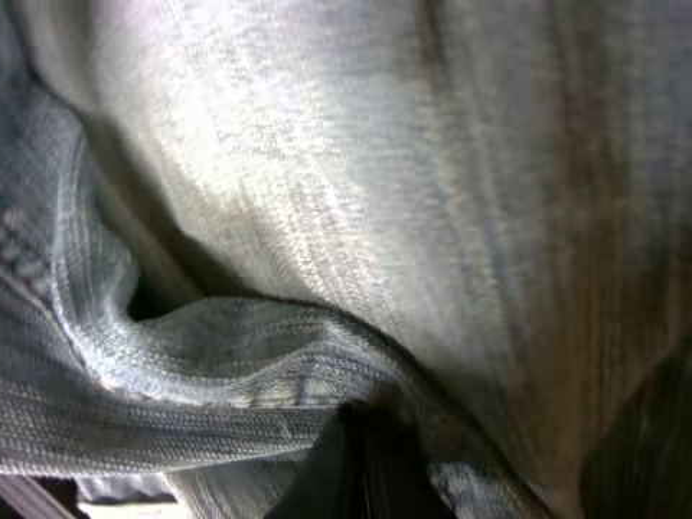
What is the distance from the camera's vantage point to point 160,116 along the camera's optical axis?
0.272 feet

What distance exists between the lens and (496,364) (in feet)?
0.244

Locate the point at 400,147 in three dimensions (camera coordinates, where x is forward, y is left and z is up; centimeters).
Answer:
(6.4, -0.8, 1.5)

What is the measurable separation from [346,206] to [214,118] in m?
0.027

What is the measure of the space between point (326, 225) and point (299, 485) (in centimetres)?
3.8

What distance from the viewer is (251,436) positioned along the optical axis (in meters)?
0.098

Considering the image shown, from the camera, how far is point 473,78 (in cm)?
5.6

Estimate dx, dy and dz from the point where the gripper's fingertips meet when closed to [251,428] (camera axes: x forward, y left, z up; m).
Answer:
(0.003, 0.023, -0.001)

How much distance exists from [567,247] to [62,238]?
0.095 meters

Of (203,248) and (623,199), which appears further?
(203,248)

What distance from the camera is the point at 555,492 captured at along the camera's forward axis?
0.083 meters

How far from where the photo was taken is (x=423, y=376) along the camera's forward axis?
0.269 ft

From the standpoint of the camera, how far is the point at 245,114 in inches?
2.90

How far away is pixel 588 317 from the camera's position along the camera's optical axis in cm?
6.7

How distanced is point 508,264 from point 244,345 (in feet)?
0.172

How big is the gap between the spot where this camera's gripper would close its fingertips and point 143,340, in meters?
0.048

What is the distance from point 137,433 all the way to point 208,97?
7.5 cm

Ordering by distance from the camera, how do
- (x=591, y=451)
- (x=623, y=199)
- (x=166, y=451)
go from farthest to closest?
1. (x=166, y=451)
2. (x=591, y=451)
3. (x=623, y=199)

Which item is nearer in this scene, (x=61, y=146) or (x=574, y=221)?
(x=574, y=221)

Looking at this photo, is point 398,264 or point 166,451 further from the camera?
point 166,451

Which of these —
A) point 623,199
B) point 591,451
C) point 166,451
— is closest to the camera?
point 623,199

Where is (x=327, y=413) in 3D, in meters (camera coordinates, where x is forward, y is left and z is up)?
(0.091, 0.003, -0.030)

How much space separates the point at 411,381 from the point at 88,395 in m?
0.074

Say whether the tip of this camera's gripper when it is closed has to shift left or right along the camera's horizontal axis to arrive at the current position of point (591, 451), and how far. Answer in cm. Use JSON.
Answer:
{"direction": "right", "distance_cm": 3.9}

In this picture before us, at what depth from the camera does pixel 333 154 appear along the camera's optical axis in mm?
70

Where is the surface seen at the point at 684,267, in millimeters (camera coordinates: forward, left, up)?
(59, -44, -1)
